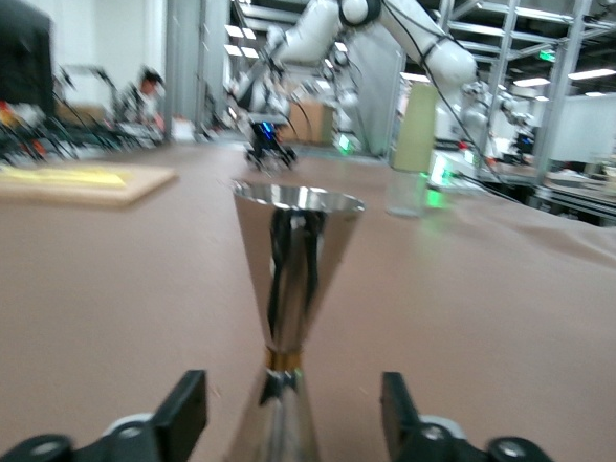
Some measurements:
Question: In terms of distance to the camera, which is greater: the point at [99, 259] or the point at [427, 402]? Tell me briefly.
Answer: The point at [99, 259] is farther.

Question: Is the point at [478, 328] nearer to the point the photo was taken from than the point at [557, 191]?
Answer: Yes.

Question: Tell me the distance between the point at [99, 259] and the point at [342, 181]. Tell me briefly.
Answer: Roughly 830 millimetres.

Question: Is the point at [196, 342] nearer to the point the photo was taken from than the point at [342, 181]?
Answer: Yes.

